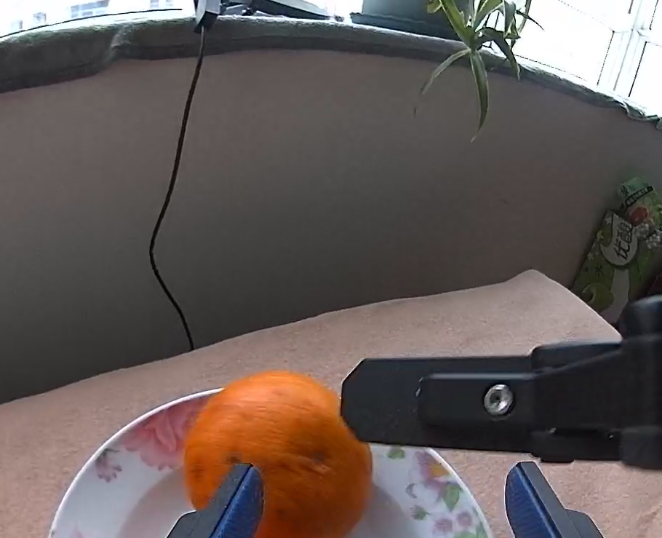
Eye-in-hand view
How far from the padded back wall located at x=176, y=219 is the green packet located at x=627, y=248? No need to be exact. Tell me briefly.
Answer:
Straight line: 686mm.
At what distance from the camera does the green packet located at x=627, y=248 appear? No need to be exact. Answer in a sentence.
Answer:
That's 641mm.
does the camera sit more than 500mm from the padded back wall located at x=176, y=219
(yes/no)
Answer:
no
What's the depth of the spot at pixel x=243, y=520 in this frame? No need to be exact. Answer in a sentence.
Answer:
The depth is 94mm.
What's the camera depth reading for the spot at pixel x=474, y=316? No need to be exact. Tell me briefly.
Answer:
Somewhere near 328mm.
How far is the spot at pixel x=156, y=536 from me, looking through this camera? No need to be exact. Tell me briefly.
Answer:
154mm from the camera.
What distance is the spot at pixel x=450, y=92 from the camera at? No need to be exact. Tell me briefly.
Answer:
Roughly 427mm.
